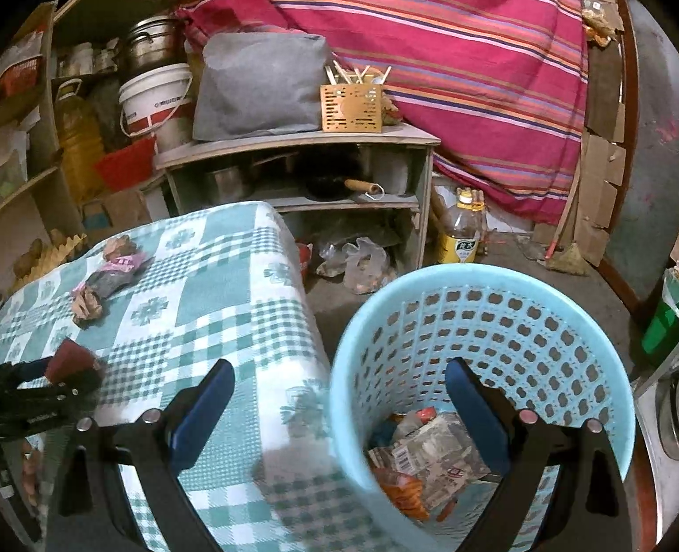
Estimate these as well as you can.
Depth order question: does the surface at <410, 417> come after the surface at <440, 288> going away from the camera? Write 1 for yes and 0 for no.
1

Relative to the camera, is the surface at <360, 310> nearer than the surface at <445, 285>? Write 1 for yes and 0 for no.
1

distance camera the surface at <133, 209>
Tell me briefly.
Its depth is about 563 mm.

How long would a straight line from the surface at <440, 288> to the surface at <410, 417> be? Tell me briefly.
156 mm

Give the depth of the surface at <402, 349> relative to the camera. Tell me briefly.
Around 259 mm.

